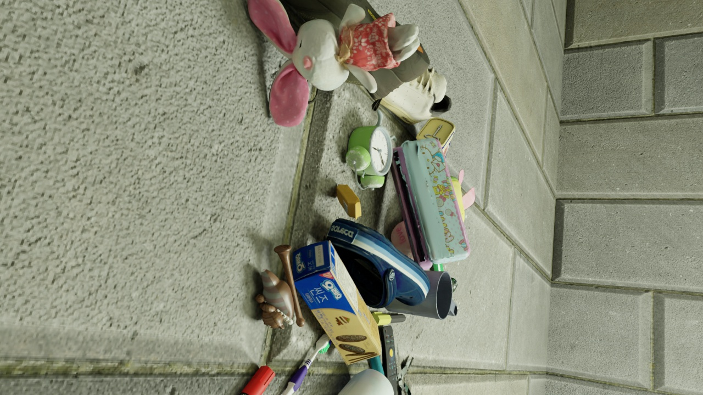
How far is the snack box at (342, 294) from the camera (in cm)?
70.0
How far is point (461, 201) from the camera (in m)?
0.920
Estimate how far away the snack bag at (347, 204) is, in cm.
71.9
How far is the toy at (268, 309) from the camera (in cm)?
60.3
